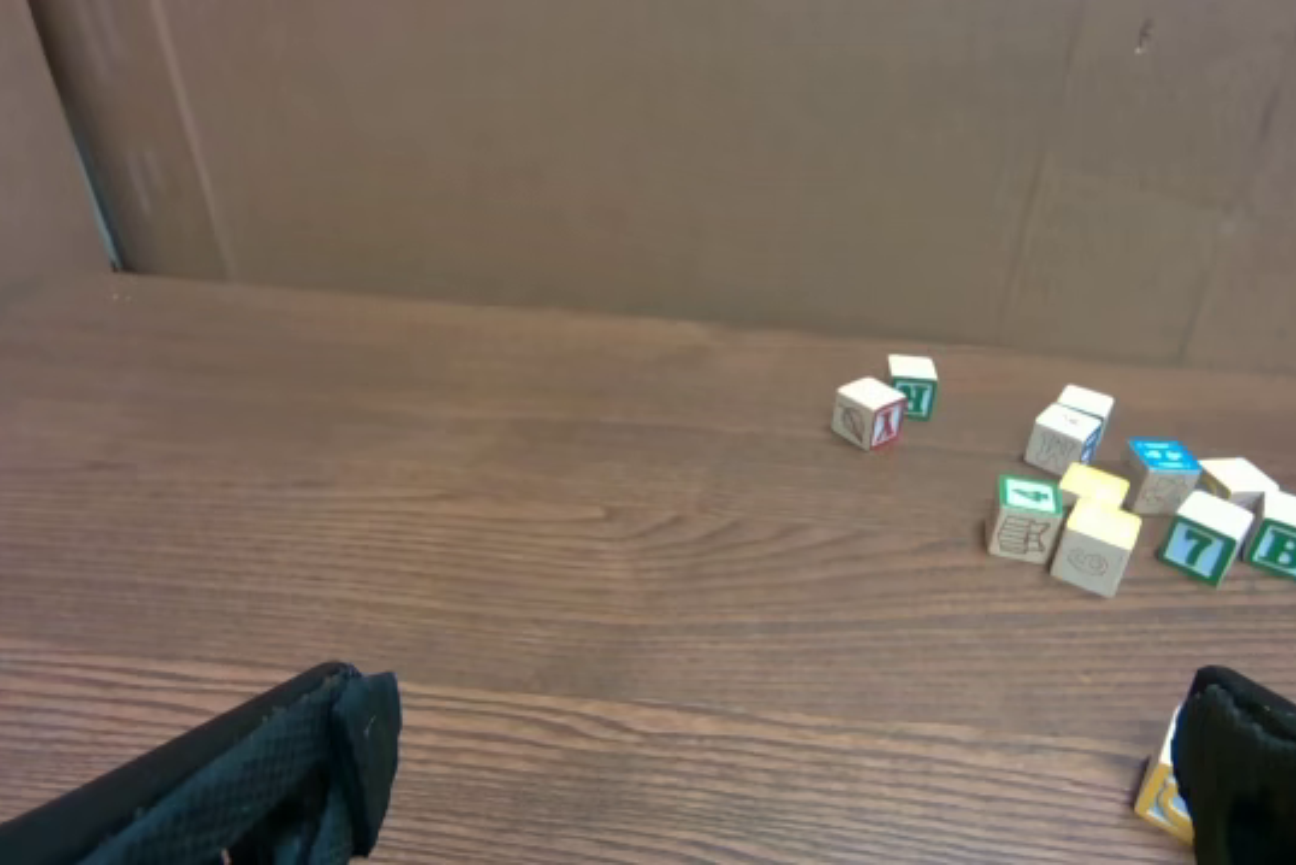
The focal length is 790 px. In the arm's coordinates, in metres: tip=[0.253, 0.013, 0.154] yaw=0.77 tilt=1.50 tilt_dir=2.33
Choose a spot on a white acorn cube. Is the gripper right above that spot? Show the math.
White acorn cube: pixel (868, 403)
Going straight down, the gripper lands: below the image
Gap right in the image ≈ 0.077 m
Gap up in the image ≈ 0.341 m
Image right, in the arm's axes = (cos(yaw), sin(yaw)) = (cos(0.77), sin(0.77)) = (0.718, 0.696)
Image up, in the arm's axes = (-sin(yaw), cos(yaw)) = (-0.696, 0.718)
Move = gap right × image right + gap up × image up = 0.077 × (0.718, 0.696) + 0.341 × (-0.696, 0.718) = (-0.182, 0.298) m
Target = tip + move = (0.253, 0.013) + (-0.182, 0.298) = (0.071, 0.311) m
Distance to move = √((-0.182)² + 0.298²) = 0.349 m
Lined up (within 0.02 m)? 0.349 ≥ 0.02, so no
